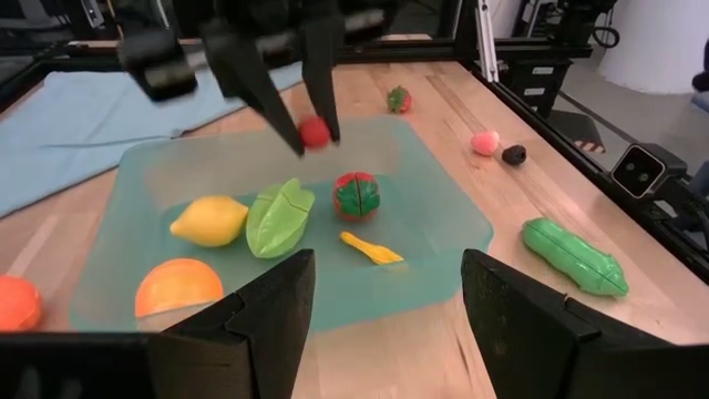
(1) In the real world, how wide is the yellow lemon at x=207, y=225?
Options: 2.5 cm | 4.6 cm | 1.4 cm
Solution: 4.6 cm
